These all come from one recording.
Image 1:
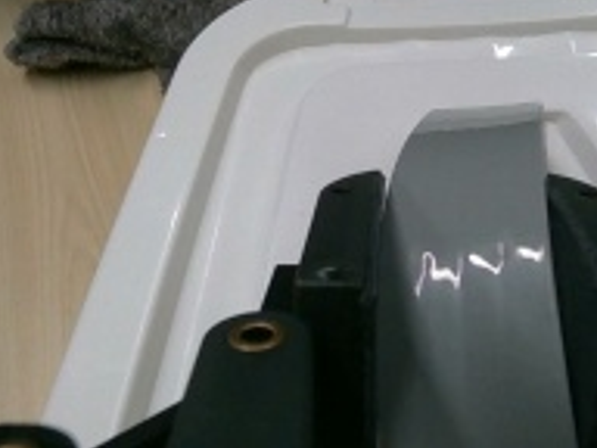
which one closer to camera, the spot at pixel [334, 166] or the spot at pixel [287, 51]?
The spot at pixel [334, 166]

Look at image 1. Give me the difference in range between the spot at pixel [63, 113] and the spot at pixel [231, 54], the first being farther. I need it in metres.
Approximately 0.282 m

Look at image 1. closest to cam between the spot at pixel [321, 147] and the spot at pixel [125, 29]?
The spot at pixel [321, 147]

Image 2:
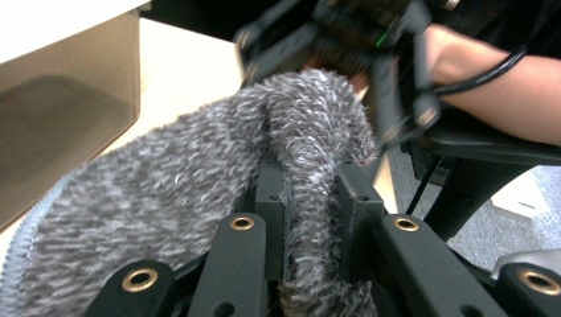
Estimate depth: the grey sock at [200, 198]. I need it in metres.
Approximately 0.107 m

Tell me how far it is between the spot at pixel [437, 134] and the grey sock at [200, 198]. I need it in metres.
Approximately 0.282 m

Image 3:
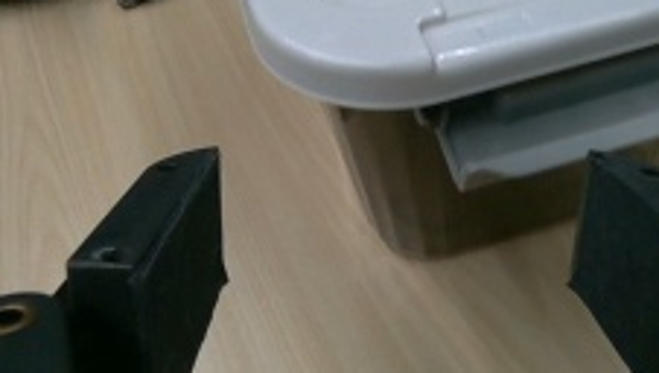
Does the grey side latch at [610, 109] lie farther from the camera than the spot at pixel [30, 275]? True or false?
False

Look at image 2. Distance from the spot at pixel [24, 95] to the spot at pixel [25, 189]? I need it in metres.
Approximately 0.072 m

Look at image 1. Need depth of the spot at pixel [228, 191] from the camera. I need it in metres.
Approximately 0.153 m

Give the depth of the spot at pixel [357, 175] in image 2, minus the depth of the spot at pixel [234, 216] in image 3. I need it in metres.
-0.197 m

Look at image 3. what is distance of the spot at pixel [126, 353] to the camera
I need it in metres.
Approximately 0.072 m

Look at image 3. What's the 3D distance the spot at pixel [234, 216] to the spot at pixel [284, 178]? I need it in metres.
Approximately 0.029 m

